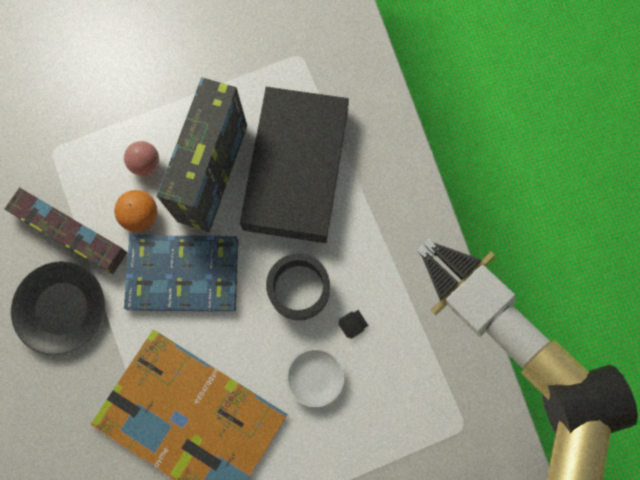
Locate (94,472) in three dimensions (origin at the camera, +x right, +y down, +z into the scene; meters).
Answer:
(-0.337, 0.348, 1.101)

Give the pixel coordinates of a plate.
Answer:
[57, 308]

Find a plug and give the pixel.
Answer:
[353,324]

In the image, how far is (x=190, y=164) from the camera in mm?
1050

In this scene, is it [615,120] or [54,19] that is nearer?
[54,19]

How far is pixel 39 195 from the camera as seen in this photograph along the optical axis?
1200 millimetres

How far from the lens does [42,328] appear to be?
45.09 inches

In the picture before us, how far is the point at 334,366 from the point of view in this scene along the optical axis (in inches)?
44.09

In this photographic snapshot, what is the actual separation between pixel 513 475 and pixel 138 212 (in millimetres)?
689

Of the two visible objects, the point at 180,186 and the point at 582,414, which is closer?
the point at 582,414

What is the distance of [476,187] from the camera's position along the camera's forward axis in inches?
75.71

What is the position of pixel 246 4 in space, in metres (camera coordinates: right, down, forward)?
(-0.127, -0.408, 1.274)

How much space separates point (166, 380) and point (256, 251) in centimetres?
24.2

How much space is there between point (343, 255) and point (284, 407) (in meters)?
0.253

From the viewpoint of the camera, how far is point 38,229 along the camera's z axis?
1.146m

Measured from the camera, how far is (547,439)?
177.7 centimetres

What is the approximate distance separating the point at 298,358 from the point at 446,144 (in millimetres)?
1009

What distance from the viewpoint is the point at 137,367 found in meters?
1.122

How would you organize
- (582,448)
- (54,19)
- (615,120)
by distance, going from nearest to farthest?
(582,448)
(54,19)
(615,120)
